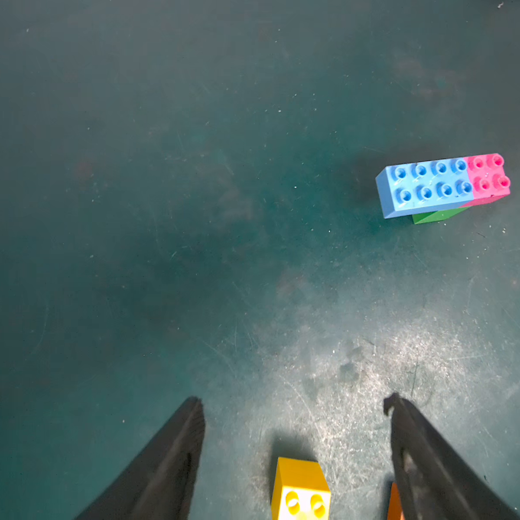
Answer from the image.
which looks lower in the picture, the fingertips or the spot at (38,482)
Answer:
The spot at (38,482).
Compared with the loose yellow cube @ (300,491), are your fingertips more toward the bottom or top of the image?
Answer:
Top.
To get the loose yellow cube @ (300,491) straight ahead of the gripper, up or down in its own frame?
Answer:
Down.
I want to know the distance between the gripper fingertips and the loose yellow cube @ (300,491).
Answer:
About 4.8 inches.
